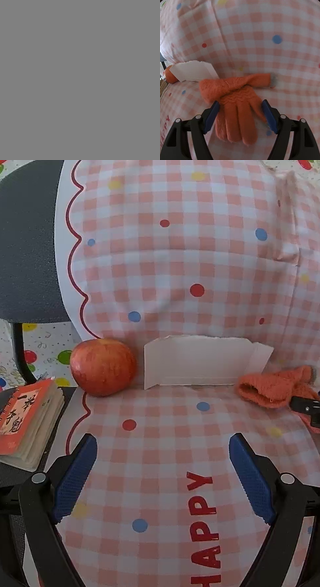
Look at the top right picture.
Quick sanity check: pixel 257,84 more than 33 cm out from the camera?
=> No.
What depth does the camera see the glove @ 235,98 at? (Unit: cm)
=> About 11.9 cm.
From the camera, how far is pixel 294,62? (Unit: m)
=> About 0.109 m.
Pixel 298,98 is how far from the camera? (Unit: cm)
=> About 12.0 cm.
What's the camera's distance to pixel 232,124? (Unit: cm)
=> About 9.1 cm.
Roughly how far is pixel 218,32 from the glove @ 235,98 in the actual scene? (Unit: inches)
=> About 4.4 in.
